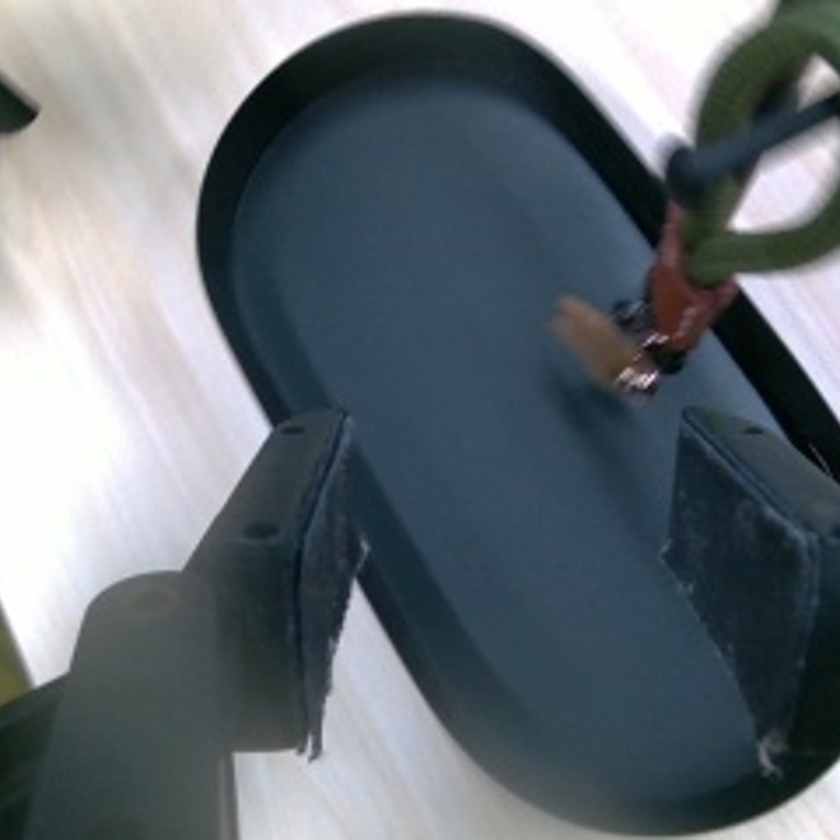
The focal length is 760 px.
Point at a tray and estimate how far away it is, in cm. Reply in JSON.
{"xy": [428, 194], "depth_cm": 29.3}
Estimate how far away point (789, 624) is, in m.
0.074
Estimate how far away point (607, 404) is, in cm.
27.1
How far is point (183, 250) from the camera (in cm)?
30.2
